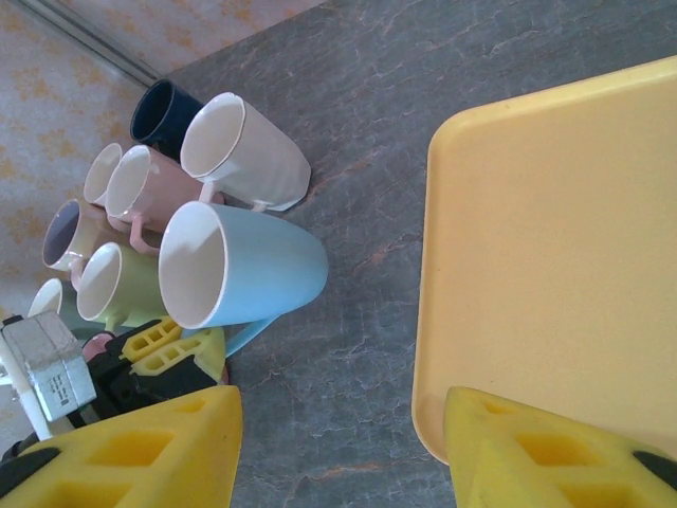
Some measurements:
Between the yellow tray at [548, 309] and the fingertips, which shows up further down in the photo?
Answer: The fingertips.
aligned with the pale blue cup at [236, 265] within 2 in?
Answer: No.
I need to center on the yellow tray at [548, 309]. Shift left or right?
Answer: Right.
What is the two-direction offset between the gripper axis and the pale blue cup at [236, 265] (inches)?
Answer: 2.5 in left; 1.7 in down.
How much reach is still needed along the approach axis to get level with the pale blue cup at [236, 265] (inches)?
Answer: 5.8 in.
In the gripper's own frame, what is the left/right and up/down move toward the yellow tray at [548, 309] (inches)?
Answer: 5.3 in right; 3.2 in down.
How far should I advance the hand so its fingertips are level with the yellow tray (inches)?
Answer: 6.2 in.
